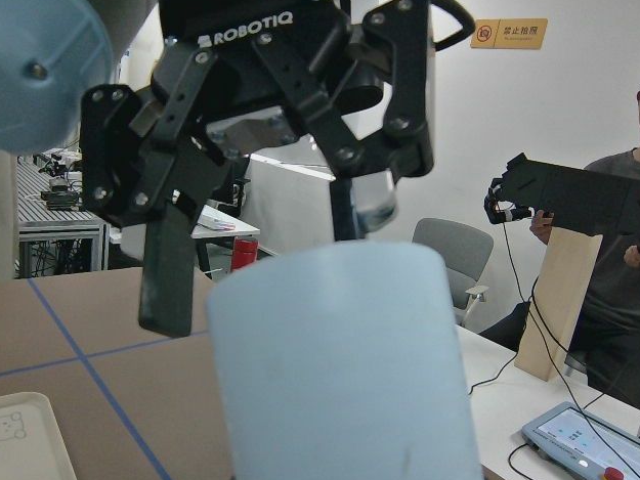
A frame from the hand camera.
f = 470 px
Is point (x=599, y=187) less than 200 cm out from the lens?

Yes

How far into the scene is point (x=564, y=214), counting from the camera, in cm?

~117.3 cm

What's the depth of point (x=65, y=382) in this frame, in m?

~0.754 m

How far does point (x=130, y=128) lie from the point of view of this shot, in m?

~0.197 m

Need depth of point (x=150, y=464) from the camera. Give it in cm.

~61.6 cm

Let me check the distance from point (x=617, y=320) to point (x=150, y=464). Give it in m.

~1.349 m

